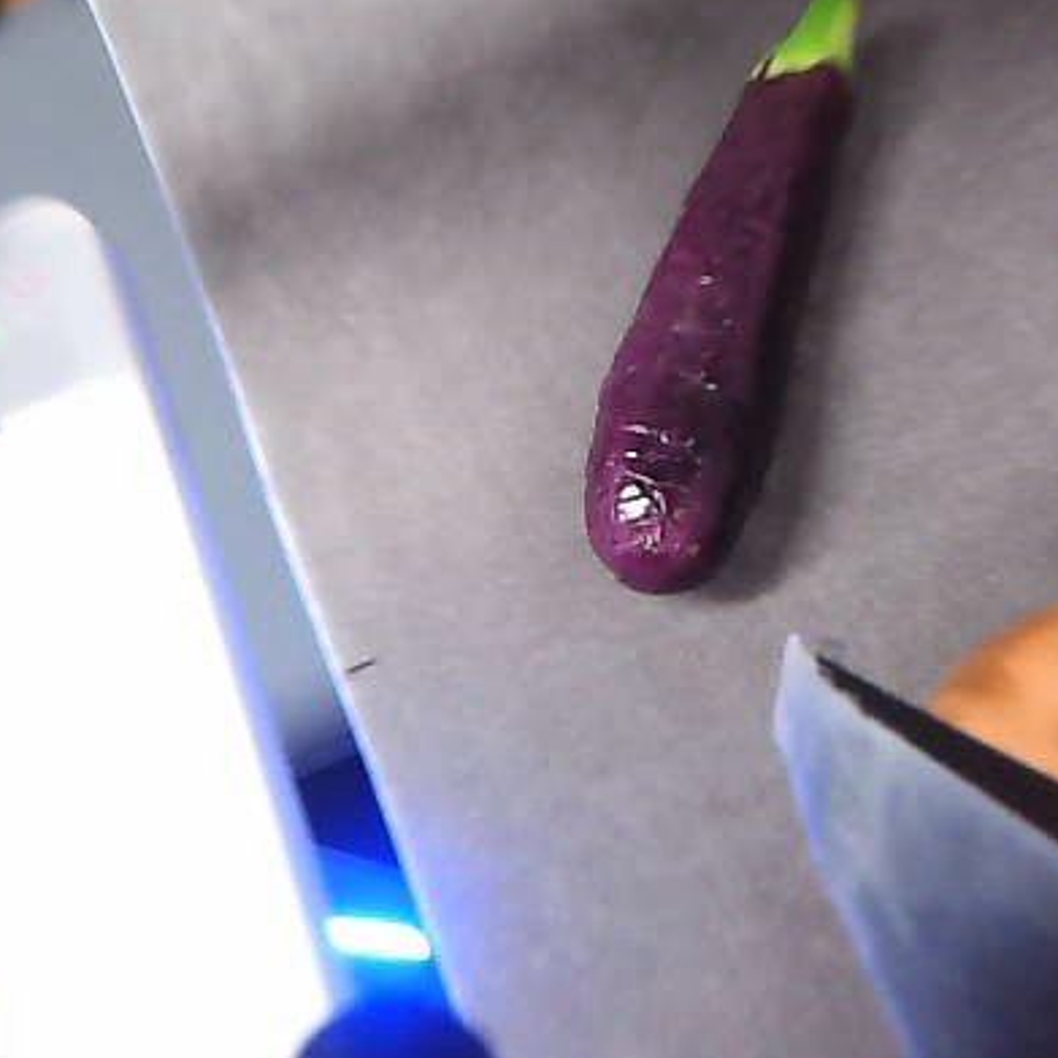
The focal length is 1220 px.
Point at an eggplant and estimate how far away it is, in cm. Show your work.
Pixel: (713, 328)
Edges: (644, 590), (772, 50)
Size in the image = √((772 - 644)² + (590 - 50)²) = 555 px
Real size ≈ 15.1 cm
Distance from the camera = focal length × real size / size in the image = 1220 × 15.1 / 555 = 33.2 cm
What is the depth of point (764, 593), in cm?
31.2
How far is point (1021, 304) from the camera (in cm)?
31.2
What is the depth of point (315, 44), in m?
0.421
